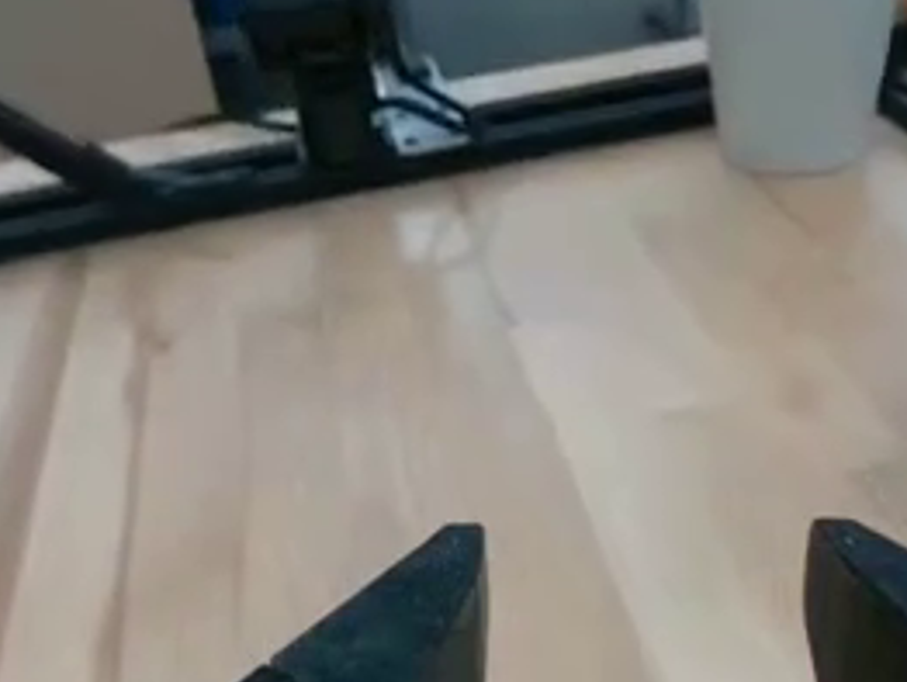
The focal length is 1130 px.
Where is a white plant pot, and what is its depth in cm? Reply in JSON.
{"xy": [794, 8], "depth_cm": 63.1}
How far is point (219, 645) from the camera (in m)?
0.419
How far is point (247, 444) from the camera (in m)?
0.522
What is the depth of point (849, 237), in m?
0.631
